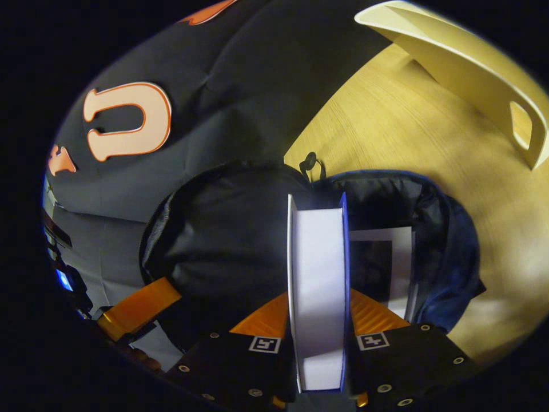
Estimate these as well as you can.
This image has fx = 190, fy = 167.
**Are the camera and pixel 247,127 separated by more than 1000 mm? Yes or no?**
no

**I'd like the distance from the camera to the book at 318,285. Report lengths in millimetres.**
105

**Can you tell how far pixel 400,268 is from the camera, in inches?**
7

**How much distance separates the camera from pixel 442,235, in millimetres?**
135

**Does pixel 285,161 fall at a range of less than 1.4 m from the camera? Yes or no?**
yes

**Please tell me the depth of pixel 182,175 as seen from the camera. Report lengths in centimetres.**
51

